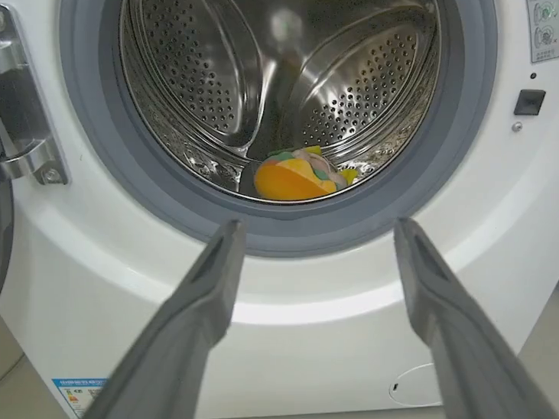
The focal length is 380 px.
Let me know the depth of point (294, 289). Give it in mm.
approx. 424 mm
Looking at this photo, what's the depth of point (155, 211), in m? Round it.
approx. 0.37 m
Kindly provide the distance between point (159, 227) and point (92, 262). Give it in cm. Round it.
approx. 7 cm
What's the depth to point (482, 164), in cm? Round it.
approx. 33 cm
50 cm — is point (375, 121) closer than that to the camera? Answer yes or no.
no
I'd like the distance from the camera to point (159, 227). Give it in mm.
approx. 384 mm
